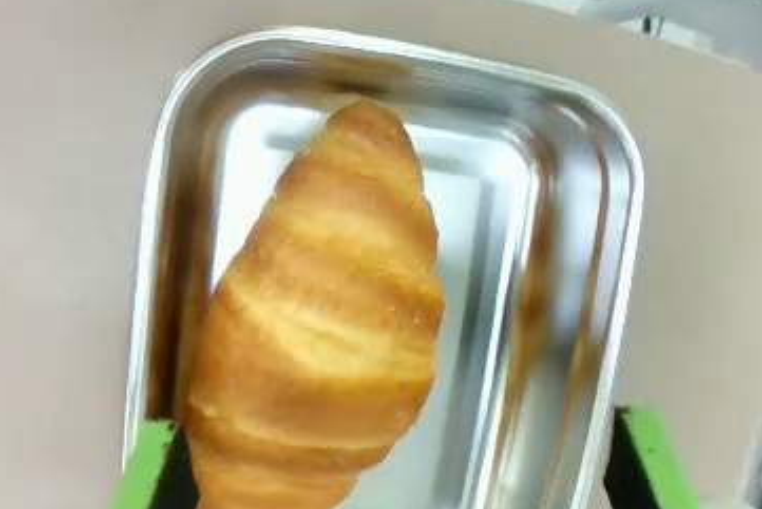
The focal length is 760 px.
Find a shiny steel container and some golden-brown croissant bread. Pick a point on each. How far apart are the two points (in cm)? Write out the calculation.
Shiny steel container: at (594, 189), depth ≈ 21.0 cm
Golden-brown croissant bread: at (321, 326), depth ≈ 19.2 cm
Gap across the image ≈ 8.4 cm
Depth gap = 21.0 − 19.2 = 1.8 cm
Distance = √(gap across the image² + depth gap²) = √(8.4² + 1.8²) = 8.6 cm
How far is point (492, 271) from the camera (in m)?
0.25
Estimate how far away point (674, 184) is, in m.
0.26
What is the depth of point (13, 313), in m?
0.22
